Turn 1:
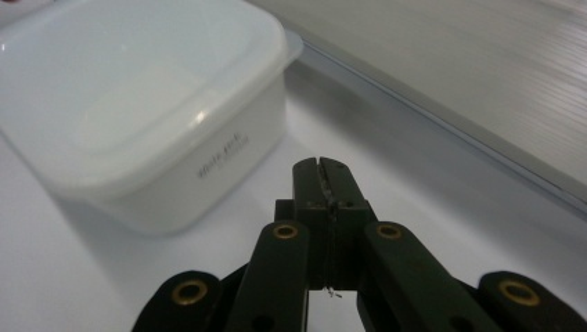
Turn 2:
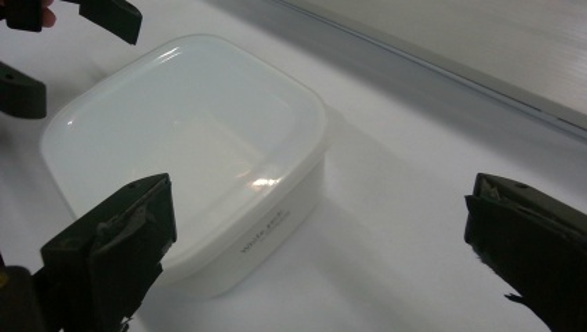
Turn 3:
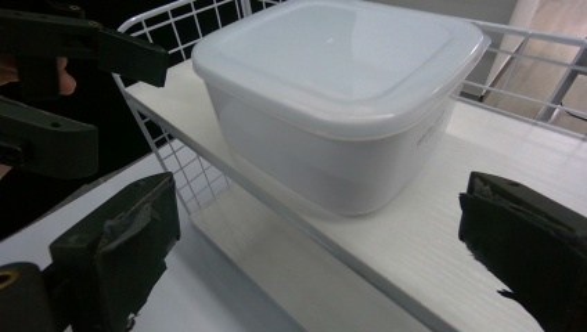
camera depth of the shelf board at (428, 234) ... 140 mm
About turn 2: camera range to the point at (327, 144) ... 202 mm
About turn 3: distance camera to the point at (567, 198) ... 149 mm
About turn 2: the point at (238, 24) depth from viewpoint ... 300 mm
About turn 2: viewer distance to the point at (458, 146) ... 195 mm
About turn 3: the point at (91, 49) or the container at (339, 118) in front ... the container at (339, 118)
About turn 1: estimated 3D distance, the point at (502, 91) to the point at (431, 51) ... 48 mm
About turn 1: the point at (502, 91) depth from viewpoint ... 169 mm
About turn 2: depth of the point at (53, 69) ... 289 mm
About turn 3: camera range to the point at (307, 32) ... 168 mm
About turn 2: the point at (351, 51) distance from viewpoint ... 258 mm
